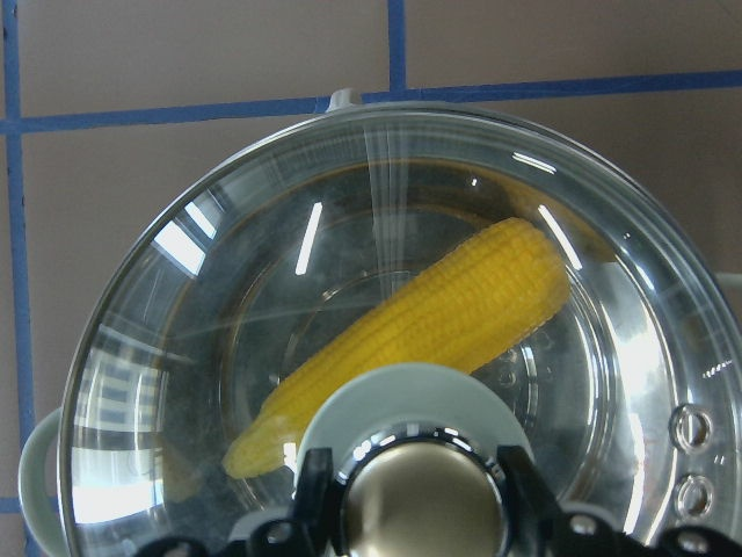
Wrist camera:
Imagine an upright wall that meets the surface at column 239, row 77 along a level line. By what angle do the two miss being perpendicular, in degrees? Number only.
0
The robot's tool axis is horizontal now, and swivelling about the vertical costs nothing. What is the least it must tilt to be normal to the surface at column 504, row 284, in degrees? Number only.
86
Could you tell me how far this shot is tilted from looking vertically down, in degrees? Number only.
4
